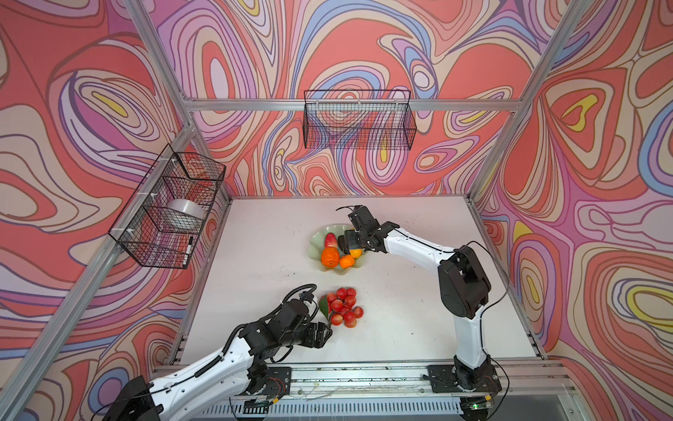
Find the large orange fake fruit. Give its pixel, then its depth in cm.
(330, 255), 96.0 cm
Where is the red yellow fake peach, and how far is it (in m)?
(330, 240), 1.019 m
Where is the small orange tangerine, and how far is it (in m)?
(345, 260), 0.957 m
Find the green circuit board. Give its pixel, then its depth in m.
(251, 406), 0.721 m
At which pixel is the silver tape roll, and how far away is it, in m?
(182, 209), 0.758 m
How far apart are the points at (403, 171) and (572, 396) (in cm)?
93.2
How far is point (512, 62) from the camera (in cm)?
84.0
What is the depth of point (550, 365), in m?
0.79
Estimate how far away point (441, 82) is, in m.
0.90
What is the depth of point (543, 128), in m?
0.85
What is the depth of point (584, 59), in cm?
71.1
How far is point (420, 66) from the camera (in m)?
0.86
